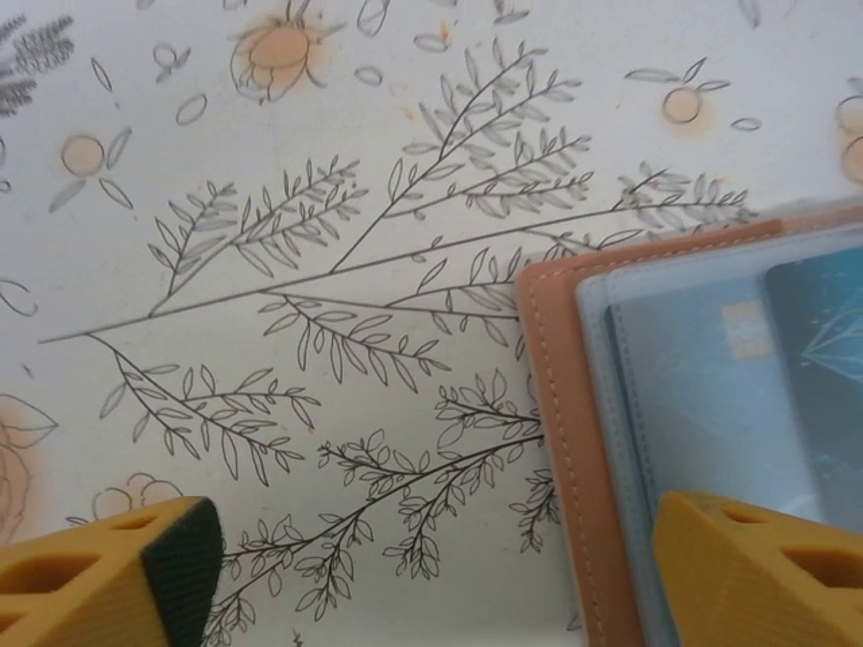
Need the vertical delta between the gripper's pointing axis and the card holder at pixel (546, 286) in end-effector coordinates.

3.1cm up

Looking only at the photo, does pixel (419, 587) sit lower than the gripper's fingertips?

yes

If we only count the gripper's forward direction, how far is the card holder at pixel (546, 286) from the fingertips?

~3.6cm

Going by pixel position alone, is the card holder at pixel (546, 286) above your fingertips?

yes

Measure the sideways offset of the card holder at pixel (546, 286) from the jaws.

2.3cm right

